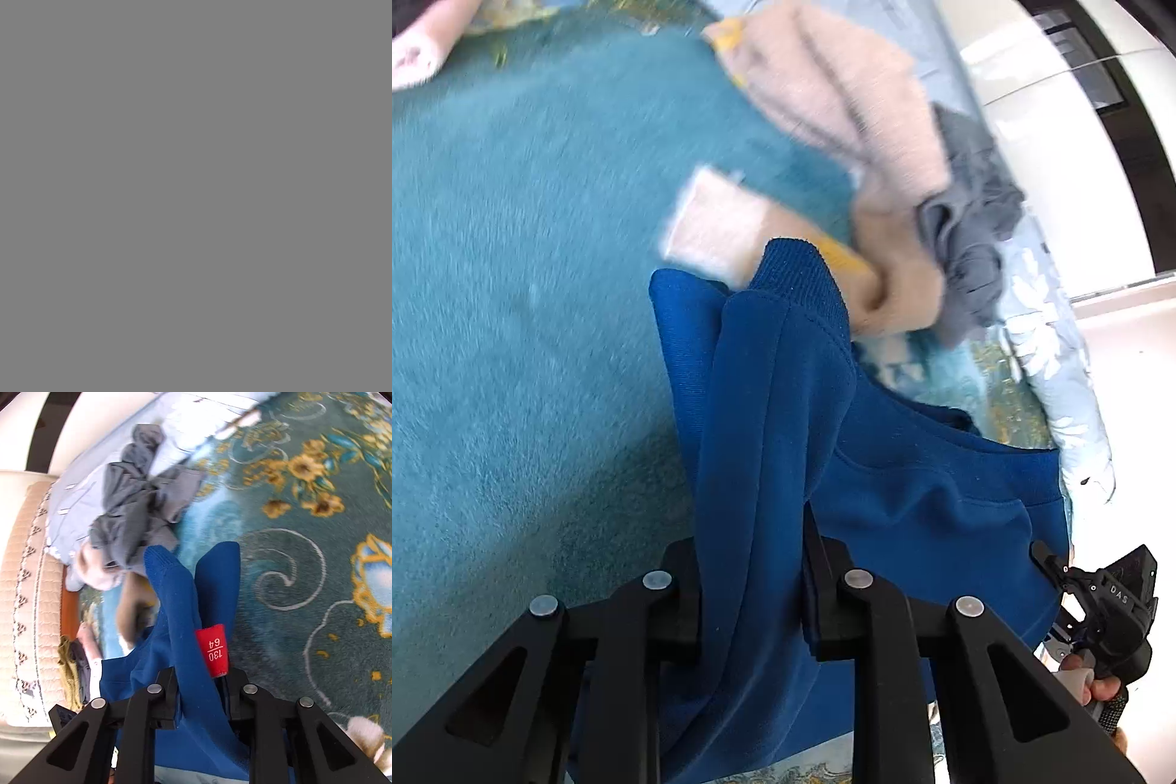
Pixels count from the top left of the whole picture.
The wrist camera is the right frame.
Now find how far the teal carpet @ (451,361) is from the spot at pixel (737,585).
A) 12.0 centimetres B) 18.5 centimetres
B
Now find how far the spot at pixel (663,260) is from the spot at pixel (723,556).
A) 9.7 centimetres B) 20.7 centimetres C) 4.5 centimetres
B
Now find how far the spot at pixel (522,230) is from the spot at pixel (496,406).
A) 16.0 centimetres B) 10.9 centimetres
B
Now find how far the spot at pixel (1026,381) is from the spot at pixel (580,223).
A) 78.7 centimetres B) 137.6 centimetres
A
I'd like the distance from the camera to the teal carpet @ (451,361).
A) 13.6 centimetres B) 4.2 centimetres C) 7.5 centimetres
A
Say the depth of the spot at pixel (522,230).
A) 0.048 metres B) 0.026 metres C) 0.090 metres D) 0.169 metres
D
